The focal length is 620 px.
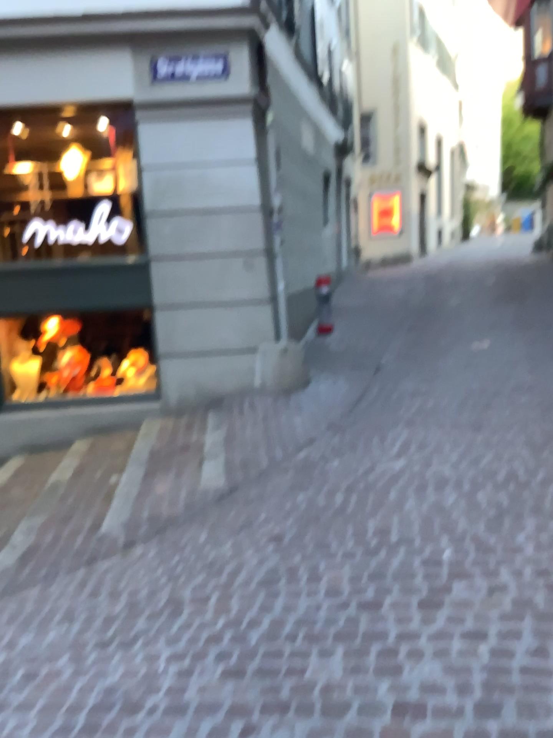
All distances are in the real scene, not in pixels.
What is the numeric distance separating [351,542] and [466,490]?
2.72 feet

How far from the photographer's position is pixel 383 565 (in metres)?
2.82

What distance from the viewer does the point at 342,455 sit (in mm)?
4445

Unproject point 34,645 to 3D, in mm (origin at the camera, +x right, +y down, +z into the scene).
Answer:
(-1040, 1230, 2682)

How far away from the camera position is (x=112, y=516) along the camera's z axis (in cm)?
409

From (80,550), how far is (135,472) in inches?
43.6

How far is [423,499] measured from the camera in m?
3.51

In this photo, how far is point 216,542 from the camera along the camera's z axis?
3.44 metres

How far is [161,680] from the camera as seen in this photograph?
226cm

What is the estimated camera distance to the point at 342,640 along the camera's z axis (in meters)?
2.30

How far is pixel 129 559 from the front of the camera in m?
3.43

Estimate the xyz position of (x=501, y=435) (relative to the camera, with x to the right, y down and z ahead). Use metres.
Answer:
(1.57, 0.52, 4.30)

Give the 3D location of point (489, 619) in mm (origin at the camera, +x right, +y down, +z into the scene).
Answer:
(786, 949, 2275)

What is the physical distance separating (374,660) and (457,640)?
1.01 feet

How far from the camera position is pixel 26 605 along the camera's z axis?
3.12 metres

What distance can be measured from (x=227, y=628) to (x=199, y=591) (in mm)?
405
